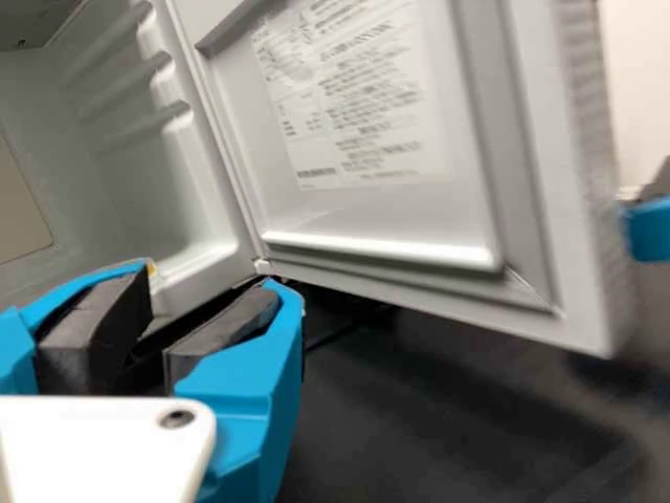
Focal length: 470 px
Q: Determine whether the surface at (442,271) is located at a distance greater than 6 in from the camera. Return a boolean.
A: true
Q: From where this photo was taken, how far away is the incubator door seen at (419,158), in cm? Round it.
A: 26 cm
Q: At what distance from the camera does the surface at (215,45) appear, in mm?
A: 392 mm
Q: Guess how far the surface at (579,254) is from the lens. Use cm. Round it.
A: 21 cm
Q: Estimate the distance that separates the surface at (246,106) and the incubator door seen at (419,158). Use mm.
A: 183 mm
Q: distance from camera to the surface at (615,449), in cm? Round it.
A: 22 cm
